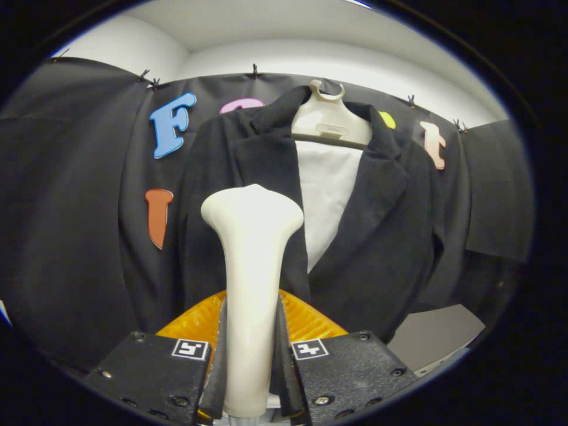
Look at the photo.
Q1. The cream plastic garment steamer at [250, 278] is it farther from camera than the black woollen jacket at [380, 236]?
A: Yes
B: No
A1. B

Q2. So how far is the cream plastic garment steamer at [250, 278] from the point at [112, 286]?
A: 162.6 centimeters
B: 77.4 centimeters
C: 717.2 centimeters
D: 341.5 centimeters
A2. B

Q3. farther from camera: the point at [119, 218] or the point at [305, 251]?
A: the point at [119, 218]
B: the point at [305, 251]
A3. A

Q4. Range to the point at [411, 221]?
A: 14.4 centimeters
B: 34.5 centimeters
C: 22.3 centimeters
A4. C

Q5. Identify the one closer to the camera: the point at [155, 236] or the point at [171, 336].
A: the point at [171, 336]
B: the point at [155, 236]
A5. A

